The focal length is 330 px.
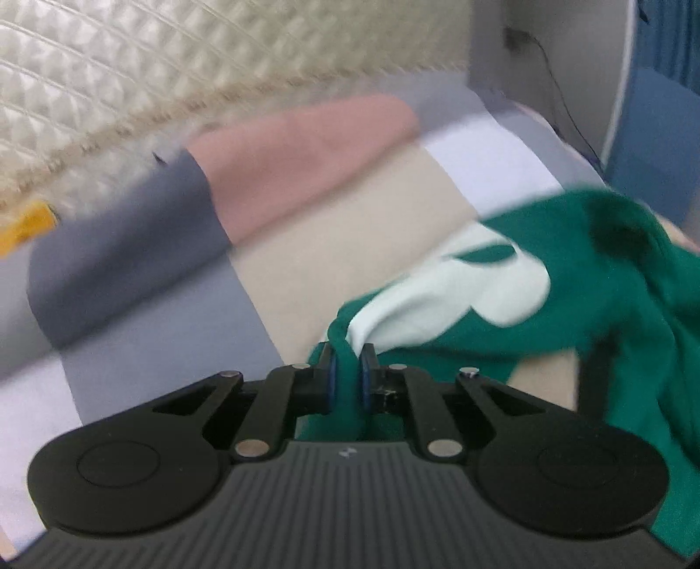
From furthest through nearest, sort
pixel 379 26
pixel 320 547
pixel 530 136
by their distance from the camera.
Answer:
1. pixel 379 26
2. pixel 530 136
3. pixel 320 547

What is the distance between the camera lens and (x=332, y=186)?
0.316m

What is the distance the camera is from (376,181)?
0.341 m

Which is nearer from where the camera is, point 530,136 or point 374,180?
point 374,180

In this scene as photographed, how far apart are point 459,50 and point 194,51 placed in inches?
27.05

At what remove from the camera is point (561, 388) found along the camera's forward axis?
0.240 metres

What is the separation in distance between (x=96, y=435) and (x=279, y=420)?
0.046 meters

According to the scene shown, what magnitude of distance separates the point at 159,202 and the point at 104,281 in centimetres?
8.1

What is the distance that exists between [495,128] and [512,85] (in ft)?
3.035

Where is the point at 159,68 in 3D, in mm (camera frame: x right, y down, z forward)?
(-287, -319, 357)

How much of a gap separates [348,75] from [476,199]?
0.388 m

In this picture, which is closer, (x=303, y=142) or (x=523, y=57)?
(x=303, y=142)

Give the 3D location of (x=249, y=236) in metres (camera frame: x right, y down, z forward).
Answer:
(-0.088, -0.037, 0.279)

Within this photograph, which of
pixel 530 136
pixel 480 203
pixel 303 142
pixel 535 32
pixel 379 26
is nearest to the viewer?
pixel 303 142

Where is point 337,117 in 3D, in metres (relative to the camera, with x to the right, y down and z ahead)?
(-0.013, -0.180, 0.334)

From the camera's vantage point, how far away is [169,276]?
0.241 meters

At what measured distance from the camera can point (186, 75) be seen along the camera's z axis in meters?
0.388

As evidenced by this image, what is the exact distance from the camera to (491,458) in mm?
54

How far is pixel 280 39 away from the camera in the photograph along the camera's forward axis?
17.06 inches

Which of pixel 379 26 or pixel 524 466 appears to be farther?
pixel 379 26

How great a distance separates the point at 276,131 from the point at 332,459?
0.316 meters

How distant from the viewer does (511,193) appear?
37.8 cm

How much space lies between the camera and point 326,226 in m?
0.304
